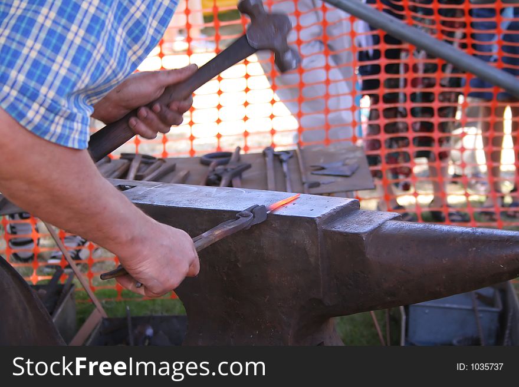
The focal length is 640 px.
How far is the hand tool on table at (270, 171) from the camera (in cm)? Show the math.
Edges: (268, 146), (270, 190)
True size: about 21.9 cm
Size in pixels = sqrt((270 - 268)^2 + (190 - 146)^2) = 44 px
Depth = focal length * true size / size in pixels = 640 * 21.9 / 44 = 318.5 cm
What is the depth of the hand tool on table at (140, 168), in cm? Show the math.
Edges: (121, 159), (157, 159)
True size: about 18.3 cm
Size in pixels = 157 - 121 = 36 px
Depth = focal length * true size / size in pixels = 640 * 18.3 / 36 = 325.3 cm
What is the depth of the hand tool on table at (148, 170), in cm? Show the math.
Edges: (135, 179), (164, 159)
True size: about 17.3 cm
Size in pixels = sqrt((164 - 135)^2 + (179 - 159)^2) = 35 px
Depth = focal length * true size / size in pixels = 640 * 17.3 / 35 = 316.3 cm
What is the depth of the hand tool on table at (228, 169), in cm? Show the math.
Edges: (208, 165), (251, 165)
True size: about 20.8 cm
Size in pixels = 251 - 208 = 43 px
Depth = focal length * true size / size in pixels = 640 * 20.8 / 43 = 309.6 cm
